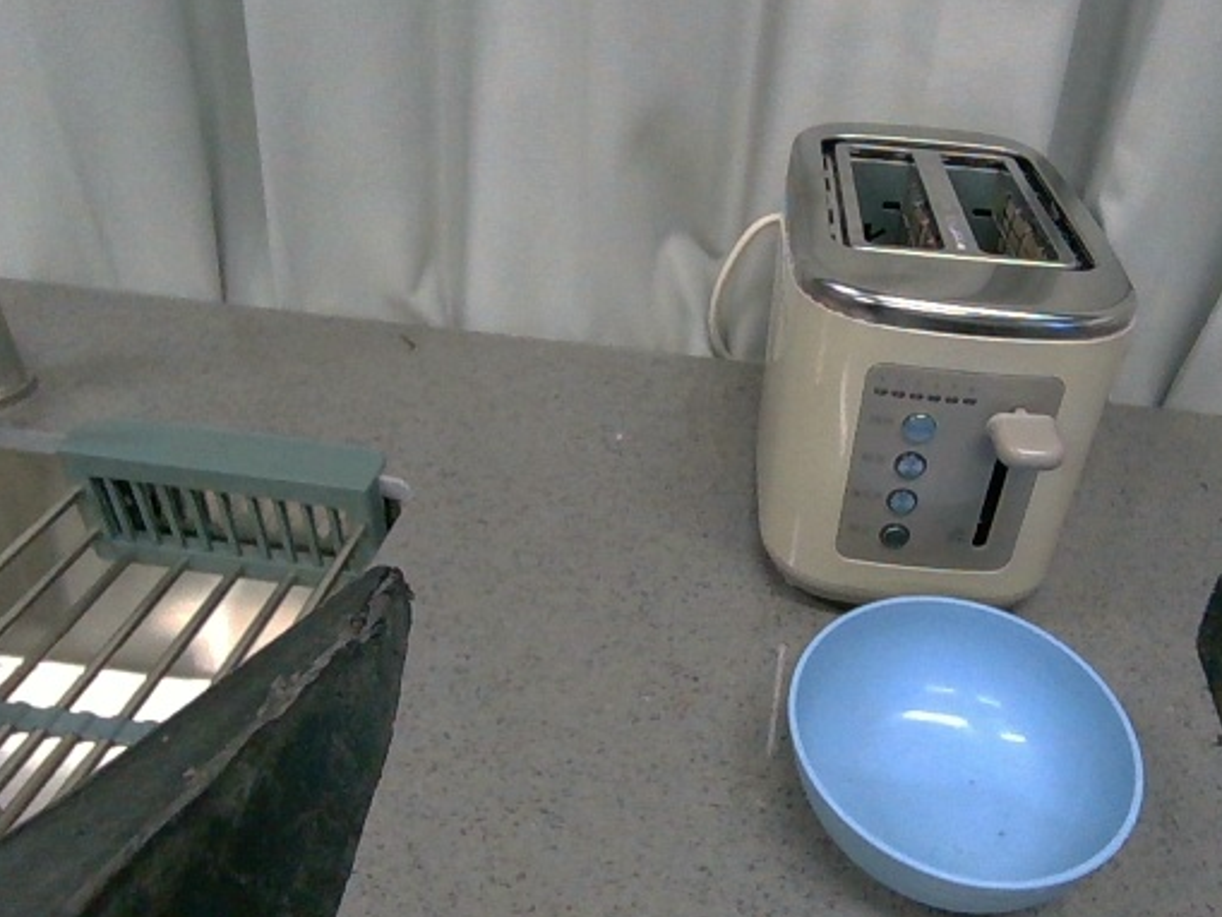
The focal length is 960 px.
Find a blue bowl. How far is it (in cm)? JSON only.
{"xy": [966, 745], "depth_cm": 42.0}
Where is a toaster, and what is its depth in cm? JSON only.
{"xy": [942, 351], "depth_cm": 39.7}
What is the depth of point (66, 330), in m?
0.673
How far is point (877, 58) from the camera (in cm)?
57.5
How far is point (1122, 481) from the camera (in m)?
0.607
